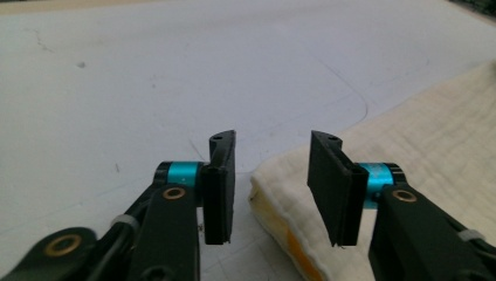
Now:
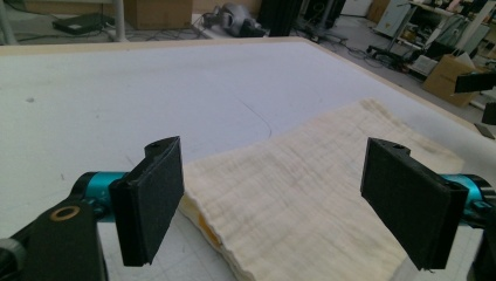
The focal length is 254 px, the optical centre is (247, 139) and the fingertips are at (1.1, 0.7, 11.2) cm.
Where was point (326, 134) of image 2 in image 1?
[452, 115]
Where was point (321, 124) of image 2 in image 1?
[442, 101]
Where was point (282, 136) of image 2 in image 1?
[389, 118]
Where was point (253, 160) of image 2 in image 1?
[356, 156]
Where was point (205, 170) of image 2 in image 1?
[293, 170]
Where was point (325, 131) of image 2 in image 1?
[451, 111]
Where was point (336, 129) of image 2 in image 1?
[464, 107]
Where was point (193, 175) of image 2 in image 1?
[276, 176]
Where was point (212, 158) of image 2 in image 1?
[300, 153]
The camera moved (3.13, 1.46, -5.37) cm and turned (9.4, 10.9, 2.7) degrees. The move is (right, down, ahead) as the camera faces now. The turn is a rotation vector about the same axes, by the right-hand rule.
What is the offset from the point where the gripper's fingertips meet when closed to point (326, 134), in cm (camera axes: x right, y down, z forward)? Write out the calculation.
In image 1: (452, 115)
Lens distortion: small
With the camera's turn undone = (452, 115) rotated by (-9.4, -10.9, -2.7) degrees = (381, 150)
Shift in x = 381 - 326 = 55 px
Pixels from centre = 381 - 247 = 134 px
Depth = (focal length × move right - pixels from centre × move ahead) / shift = (254 × 3.13 - 134 × (-5.37)) / 55 = (795.02 - (-719.58)) / 55 = 1514.6 / 55 = 27.5 cm
Right of the camera = (x - centre x) × depth / focal length = (326 - 247) × 27.5 / 254 = 8.6 cm
Down from the camera = (y - centre y) × depth / focal length = (134 - 139) × 27.5 / 254 = -0.5 cm
Offset = (right, down, depth) - fingertips = (8.6, -0.5, 27.5) - (1.1, 0.7, 11.2) = (7.5, -1.2, 16.3) cm
Would closing now pinch that exact spot? no
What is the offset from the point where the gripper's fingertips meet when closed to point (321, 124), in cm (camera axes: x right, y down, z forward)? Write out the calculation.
In image 1: (442, 101)
Lens distortion: small
With the camera's turn undone = (442, 101) rotated by (-9.4, -10.9, -2.7) degrees = (372, 138)
Shift in x = 372 - 321 = 51 px
Pixels from centre = 372 - 247 = 125 px
Depth = (focal length × move right - pixels from centre × move ahead) / shift = (254 × 3.13 - 125 × (-5.37)) / 51 = (795.02 - (-671.25)) / 51 = 1466.27 / 51 = 28.8 cm
Right of the camera = (x - centre x) × depth / focal length = (321 - 247) × 28.8 / 254 = 8.4 cm
Down from the camera = (y - centre y) × depth / focal length = (124 - 139) × 28.8 / 254 = -1.7 cm
Offset = (right, down, depth) - fingertips = (8.4, -1.7, 28.8) - (1.1, 0.7, 11.2) = (7.3, -2.4, 17.6) cm
Would closing now pinch that exact spot? no
